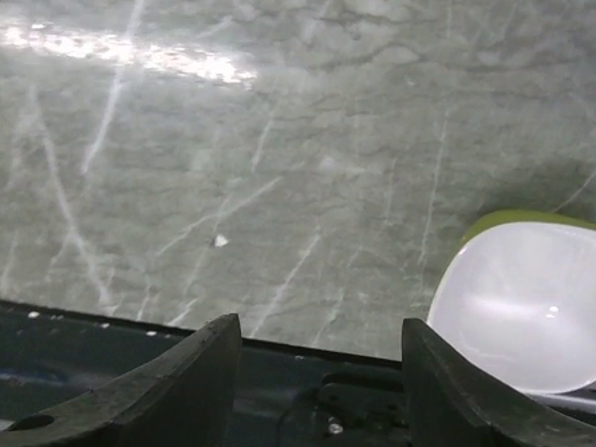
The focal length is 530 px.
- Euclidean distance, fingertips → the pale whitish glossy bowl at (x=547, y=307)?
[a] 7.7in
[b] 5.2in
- [a]
